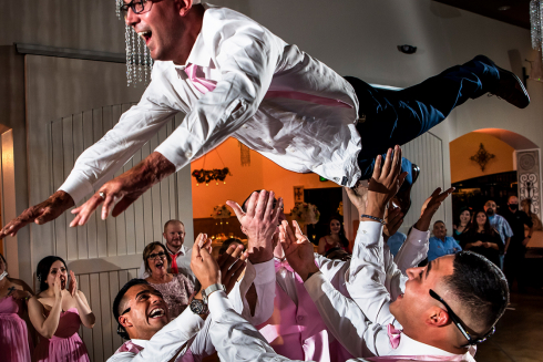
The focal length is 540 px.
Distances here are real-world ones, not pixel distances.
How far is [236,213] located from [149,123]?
1.50 ft

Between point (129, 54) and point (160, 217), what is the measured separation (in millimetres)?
1618

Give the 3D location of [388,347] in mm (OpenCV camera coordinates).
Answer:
(417, 593, 1896)

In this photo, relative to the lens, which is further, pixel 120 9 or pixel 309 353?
pixel 120 9

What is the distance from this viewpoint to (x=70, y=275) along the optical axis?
3.77 meters

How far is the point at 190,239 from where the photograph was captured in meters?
5.60

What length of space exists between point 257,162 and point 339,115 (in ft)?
32.1

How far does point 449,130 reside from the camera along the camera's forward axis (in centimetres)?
801

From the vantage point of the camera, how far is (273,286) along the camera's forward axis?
204 centimetres

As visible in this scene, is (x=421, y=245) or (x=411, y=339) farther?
(x=421, y=245)

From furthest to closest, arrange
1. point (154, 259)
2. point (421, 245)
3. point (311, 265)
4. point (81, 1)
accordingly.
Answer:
point (81, 1) → point (154, 259) → point (421, 245) → point (311, 265)

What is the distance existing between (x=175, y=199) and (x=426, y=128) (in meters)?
3.74

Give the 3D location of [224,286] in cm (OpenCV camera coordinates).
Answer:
(-15, 34, 173)

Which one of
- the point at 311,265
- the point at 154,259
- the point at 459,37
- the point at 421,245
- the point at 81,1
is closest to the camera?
the point at 311,265

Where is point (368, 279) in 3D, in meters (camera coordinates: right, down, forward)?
(0.38, 0.38, 2.08)

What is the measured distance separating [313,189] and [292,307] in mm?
8493

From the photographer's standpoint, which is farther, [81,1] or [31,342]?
[81,1]

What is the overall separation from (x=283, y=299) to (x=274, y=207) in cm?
60

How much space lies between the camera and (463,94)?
2.27 metres

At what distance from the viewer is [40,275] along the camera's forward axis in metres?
3.89

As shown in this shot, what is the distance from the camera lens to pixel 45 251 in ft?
15.3

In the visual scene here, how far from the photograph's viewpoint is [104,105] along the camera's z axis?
5.10m

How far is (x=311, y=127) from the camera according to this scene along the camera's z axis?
1.73 metres
